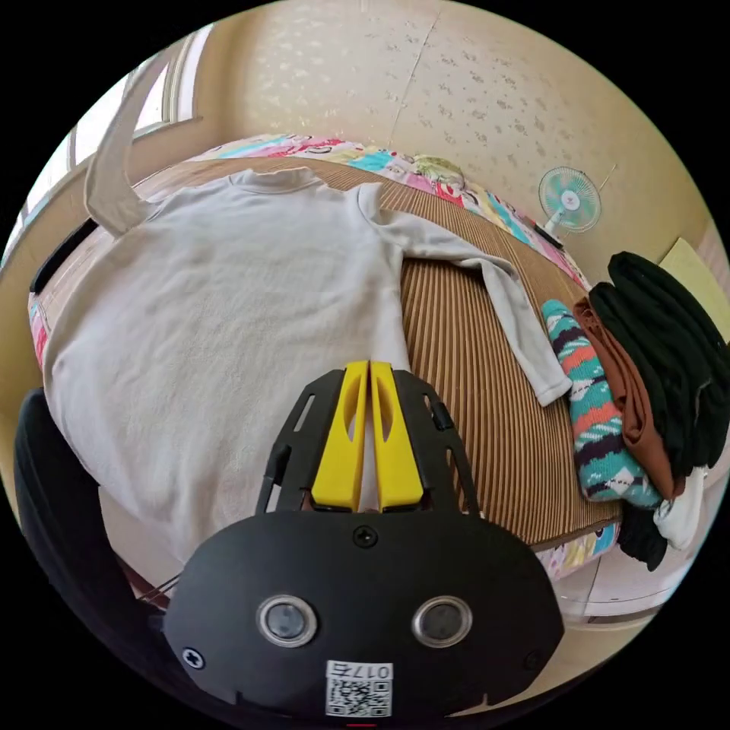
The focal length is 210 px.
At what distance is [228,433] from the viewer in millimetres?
113

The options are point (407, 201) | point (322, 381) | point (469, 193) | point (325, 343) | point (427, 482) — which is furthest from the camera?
point (469, 193)

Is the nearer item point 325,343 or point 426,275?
point 325,343

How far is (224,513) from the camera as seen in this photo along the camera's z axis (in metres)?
0.091

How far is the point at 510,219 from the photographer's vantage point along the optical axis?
625 millimetres

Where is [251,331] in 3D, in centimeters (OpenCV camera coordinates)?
(-8.6, -3.2, 14.7)

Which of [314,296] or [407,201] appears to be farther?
[407,201]

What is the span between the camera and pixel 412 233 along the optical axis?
0.252 metres

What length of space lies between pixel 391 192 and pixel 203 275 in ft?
1.472

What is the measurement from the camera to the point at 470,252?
0.812ft

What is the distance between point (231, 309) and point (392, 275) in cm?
15.5

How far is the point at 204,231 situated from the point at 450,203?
0.600 metres

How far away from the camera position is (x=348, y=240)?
226mm

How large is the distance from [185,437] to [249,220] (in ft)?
0.886

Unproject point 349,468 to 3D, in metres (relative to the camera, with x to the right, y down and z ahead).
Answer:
(-0.005, 0.031, 0.067)

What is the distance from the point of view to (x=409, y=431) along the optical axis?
7.9 centimetres

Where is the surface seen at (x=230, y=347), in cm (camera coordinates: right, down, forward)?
(-9.9, -1.9, 13.8)

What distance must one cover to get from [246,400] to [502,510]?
207mm

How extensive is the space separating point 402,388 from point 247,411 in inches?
3.80

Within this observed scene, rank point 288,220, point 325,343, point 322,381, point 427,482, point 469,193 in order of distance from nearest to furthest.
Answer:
point 427,482 < point 322,381 < point 325,343 < point 288,220 < point 469,193

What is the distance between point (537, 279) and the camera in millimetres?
362

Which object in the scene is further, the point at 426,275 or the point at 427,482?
the point at 426,275

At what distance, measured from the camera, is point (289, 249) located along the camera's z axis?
0.660 feet
